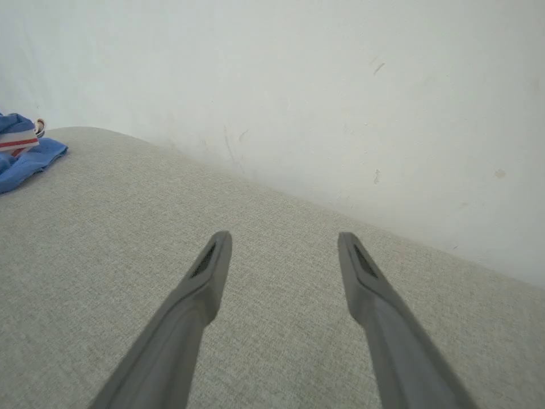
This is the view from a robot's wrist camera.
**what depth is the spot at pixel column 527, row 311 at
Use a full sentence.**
The estimated depth of the spot at pixel column 527, row 311 from the camera is 19 cm.

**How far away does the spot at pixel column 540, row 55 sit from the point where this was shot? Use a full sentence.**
Judging by eye, the spot at pixel column 540, row 55 is 21 cm from the camera.

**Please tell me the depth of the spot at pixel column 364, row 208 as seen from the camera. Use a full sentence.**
The spot at pixel column 364, row 208 appears at a camera distance of 39 cm.

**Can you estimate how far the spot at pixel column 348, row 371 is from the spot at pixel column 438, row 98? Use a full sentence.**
From the spot at pixel column 438, row 98 to the spot at pixel column 348, row 371 it is 27 cm.

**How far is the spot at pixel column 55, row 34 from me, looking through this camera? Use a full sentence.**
The spot at pixel column 55, row 34 lies at roughly 69 cm from the camera.

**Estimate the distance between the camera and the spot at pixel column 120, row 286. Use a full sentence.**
The range from the camera to the spot at pixel column 120, row 286 is 18 cm.

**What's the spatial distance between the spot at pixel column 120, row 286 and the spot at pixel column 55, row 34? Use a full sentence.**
A string stretched from the spot at pixel column 120, row 286 to the spot at pixel column 55, row 34 would measure 82 cm.

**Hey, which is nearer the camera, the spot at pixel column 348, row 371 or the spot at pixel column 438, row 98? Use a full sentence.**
Of the two, the spot at pixel column 348, row 371 and the spot at pixel column 438, row 98, the one nearest the camera is the spot at pixel column 348, row 371.

